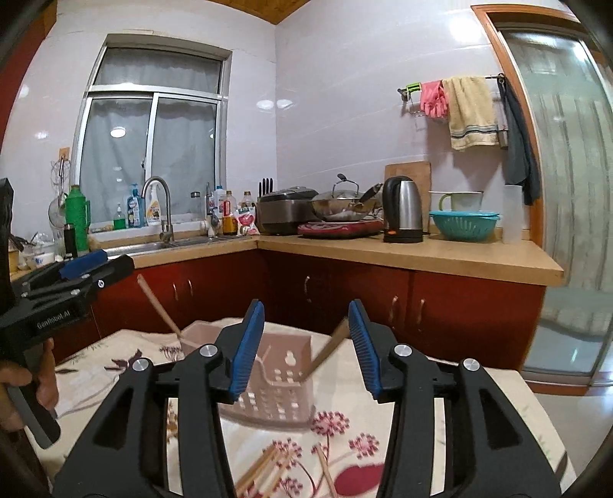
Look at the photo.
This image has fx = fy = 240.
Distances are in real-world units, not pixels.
Q: I'm wondering how far the spot at column 143, row 107 is from the spot at column 413, row 298.
A: ~77.4 inches
Q: I'm wondering how far the spot at column 189, row 140 is from the spot at column 180, row 374.
A: ~73.4 inches
Q: I'm wondering how far the spot at column 268, row 236 is from the spot at column 164, row 314.
A: ~35.8 inches
Q: the depth at the spot at column 189, row 140?
A: ~58.7 inches
Q: Find the distance between the spot at column 268, row 236 and the camera.
A: ~45.9 inches
Q: the spot at column 143, row 107 further from lens than the spot at column 180, row 374
True or false?
A: true
Q: Relative to the spot at column 227, row 394, how far back does the spot at column 164, row 314 sit?
A: ~8.1 inches
Q: Find the depth of the spot at column 413, row 298.
A: ~23.0 inches
